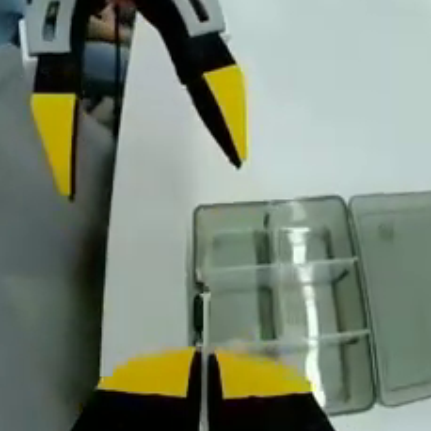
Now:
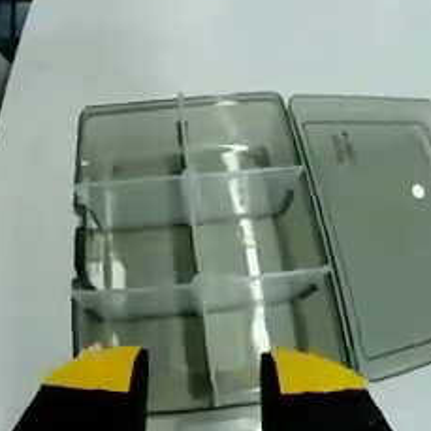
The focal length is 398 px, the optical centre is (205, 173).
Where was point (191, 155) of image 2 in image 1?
[273, 235]
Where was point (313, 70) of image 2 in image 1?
[368, 157]
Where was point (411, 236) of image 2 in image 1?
out of view
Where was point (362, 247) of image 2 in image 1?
[393, 312]
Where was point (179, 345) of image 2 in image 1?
hidden
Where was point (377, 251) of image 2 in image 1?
[404, 315]
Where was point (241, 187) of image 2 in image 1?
[309, 270]
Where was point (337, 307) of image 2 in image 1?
[372, 356]
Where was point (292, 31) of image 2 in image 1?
[352, 118]
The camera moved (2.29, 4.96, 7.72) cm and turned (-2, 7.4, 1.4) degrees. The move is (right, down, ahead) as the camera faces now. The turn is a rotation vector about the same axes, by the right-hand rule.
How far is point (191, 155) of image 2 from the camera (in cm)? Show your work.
Same point in image 1: (273, 235)
Lens distortion: small
With the camera's turn undone = (273, 235) rotated by (2, -7.4, -1.4) degrees = (222, 219)
Disparity in y = 219 - 155 = 64 px
Pixels from centre = 219 - 173 = 46 px
Depth = (focal length * move down - pixels from centre * move ahead) / disparity = (398 * 4.96 - 46 * 7.72) / 64 = (1974.08 - 355.12) / 64 = 1618.96 / 64 = 25.3 cm
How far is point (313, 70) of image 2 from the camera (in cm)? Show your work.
Same point in image 1: (368, 157)
Lens distortion: too large to triangulate
Estimated depth ~ 29.5 cm
